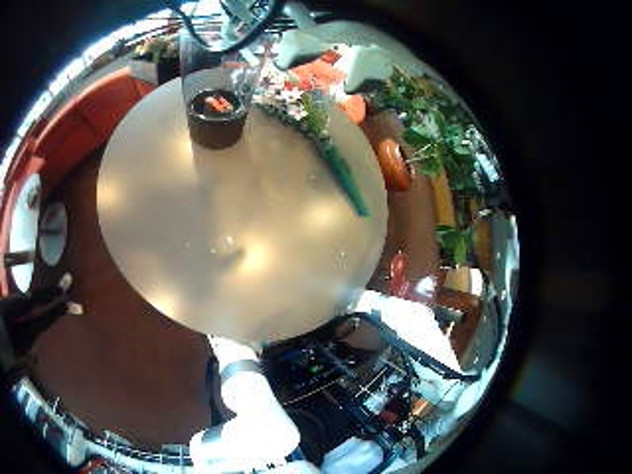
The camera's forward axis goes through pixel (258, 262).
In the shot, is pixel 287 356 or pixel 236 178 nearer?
pixel 236 178

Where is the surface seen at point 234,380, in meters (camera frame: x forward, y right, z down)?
(0.220, -0.041, 0.211)

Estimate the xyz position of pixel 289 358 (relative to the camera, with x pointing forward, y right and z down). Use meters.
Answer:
(0.437, 0.109, 0.321)

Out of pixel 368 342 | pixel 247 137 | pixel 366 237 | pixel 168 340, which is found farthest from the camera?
pixel 368 342

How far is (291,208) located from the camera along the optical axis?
326mm

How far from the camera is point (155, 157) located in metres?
0.23

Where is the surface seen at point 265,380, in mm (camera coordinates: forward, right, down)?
(236, 17, 224)

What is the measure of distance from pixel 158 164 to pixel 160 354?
1354mm

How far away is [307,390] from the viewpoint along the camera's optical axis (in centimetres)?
28.8

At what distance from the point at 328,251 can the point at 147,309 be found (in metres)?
1.30

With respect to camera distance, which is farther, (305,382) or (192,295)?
(305,382)

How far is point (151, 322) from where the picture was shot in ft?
3.20

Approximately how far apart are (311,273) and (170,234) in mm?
328

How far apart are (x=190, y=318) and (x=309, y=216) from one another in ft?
1.18

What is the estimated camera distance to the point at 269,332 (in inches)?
13.38

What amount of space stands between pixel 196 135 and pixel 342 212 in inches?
16.16

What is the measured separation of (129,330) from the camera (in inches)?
35.89

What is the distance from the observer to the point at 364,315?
325 mm

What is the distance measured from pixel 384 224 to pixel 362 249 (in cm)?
18.1

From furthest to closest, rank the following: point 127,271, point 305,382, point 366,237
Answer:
point 366,237 → point 305,382 → point 127,271

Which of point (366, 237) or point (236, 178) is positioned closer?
point (236, 178)

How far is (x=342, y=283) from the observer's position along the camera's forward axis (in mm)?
385

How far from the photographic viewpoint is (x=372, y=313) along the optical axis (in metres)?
0.36
